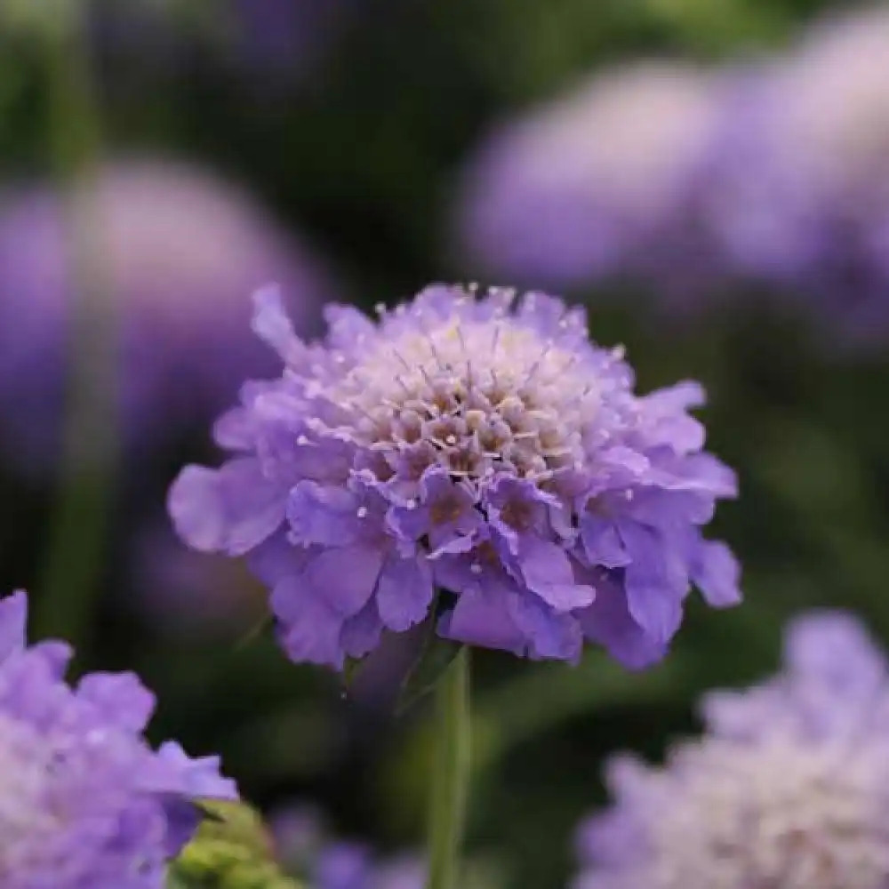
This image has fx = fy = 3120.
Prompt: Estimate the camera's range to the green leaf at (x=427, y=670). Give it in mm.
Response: approximately 270 millimeters

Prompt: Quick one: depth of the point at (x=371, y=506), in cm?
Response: approximately 27.5 centimeters

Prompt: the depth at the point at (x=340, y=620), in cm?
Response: approximately 27.0 centimeters

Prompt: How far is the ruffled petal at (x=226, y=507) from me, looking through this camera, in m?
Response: approximately 0.284 meters

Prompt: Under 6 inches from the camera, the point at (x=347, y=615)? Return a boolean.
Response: false

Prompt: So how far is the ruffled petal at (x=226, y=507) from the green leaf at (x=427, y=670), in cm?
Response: approximately 2.7 centimeters

